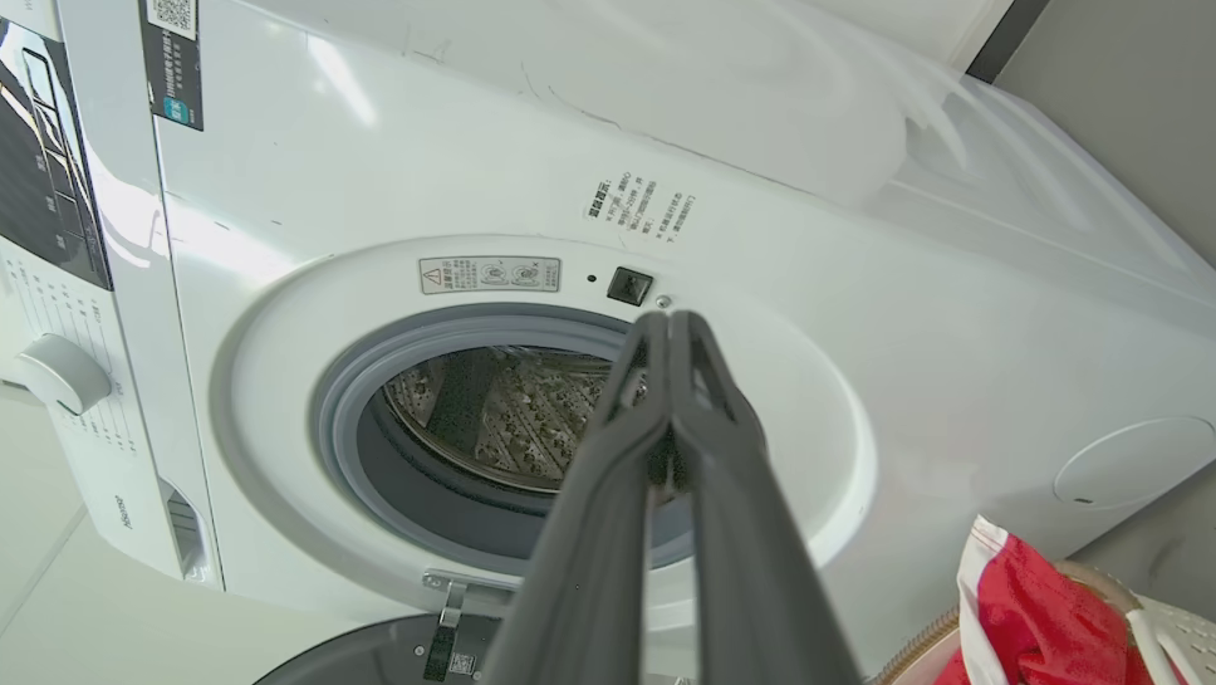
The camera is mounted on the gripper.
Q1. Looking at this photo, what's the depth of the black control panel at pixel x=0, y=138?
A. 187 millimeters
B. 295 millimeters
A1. B.

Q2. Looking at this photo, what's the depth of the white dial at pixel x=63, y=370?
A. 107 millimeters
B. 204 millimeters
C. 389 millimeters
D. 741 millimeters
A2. C.

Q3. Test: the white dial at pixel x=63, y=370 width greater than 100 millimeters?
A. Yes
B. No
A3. B.

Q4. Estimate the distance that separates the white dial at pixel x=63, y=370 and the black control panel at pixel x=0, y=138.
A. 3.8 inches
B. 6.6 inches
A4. B.

